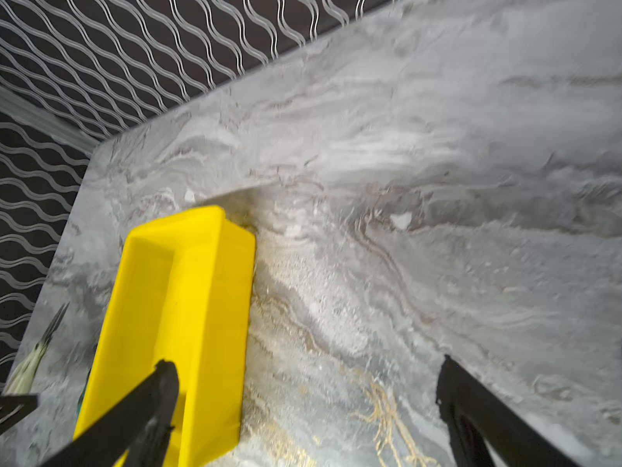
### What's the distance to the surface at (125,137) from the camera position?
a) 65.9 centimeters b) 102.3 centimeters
a) 65.9 centimeters

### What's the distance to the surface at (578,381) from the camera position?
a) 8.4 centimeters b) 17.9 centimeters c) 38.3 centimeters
b) 17.9 centimeters

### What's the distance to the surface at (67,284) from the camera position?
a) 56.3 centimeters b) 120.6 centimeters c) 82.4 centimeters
a) 56.3 centimeters

